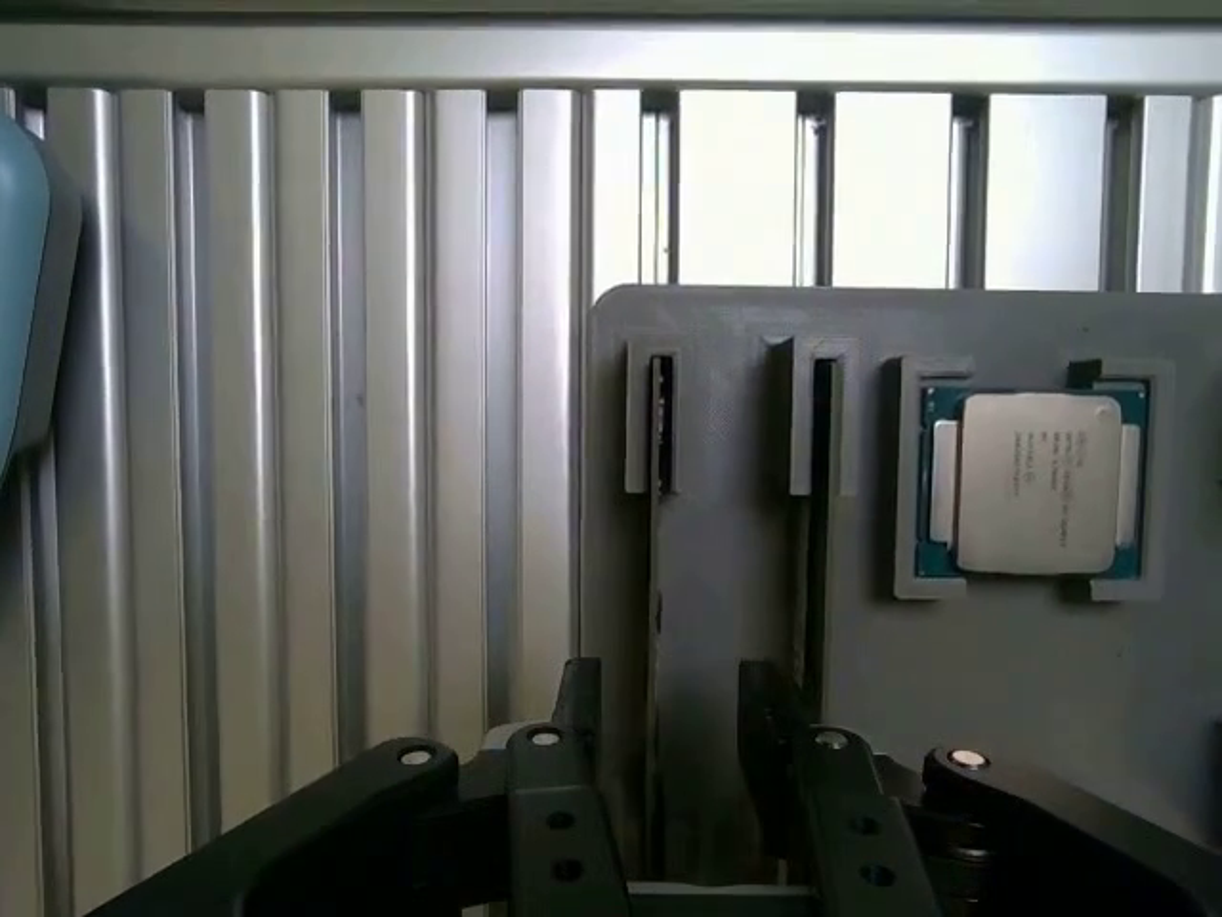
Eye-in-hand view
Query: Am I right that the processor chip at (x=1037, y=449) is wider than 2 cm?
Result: Yes.
